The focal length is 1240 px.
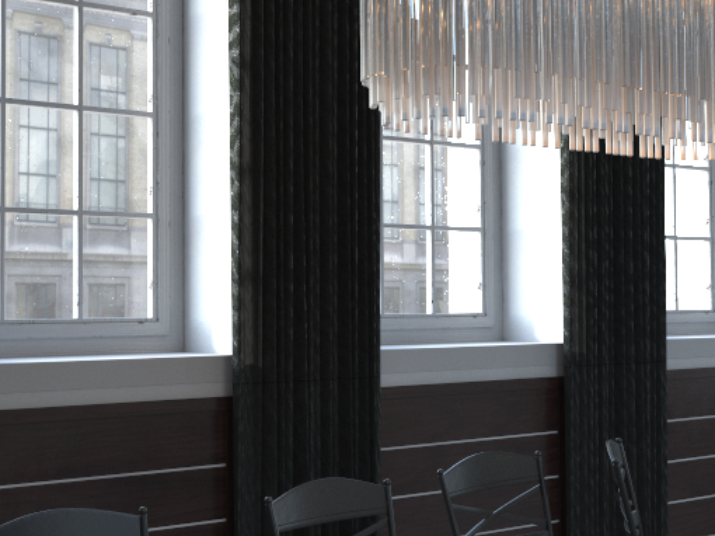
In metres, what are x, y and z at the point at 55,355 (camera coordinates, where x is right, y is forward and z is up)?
(-0.97, 3.98, -0.28)

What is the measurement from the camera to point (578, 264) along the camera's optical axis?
4931 millimetres

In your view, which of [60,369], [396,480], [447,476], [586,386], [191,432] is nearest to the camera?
[447,476]

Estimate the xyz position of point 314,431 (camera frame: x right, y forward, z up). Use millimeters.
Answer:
(-141, 4103, -538)

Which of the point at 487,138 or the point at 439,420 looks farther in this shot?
the point at 487,138

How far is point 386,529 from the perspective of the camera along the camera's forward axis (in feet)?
14.3

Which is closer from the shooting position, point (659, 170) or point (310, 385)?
point (310, 385)

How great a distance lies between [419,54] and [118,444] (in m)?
2.06

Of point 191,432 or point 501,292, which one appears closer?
point 191,432

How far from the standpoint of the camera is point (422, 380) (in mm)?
4496

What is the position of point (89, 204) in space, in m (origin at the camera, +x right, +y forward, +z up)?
(-0.89, 4.09, 0.21)

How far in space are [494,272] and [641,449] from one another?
0.93 meters

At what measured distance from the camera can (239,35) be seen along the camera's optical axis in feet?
12.9

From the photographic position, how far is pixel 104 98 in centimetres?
413

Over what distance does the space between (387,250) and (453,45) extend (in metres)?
2.53

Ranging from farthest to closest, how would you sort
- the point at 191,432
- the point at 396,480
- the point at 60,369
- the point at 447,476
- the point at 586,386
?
the point at 586,386, the point at 396,480, the point at 191,432, the point at 60,369, the point at 447,476

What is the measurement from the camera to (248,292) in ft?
13.0

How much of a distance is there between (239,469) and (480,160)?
188 centimetres

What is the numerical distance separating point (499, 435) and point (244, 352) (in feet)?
4.05

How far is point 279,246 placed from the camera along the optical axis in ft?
13.2

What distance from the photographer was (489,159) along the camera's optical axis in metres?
5.19

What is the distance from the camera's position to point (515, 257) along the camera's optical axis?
5170 mm

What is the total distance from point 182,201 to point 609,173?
5.96 ft
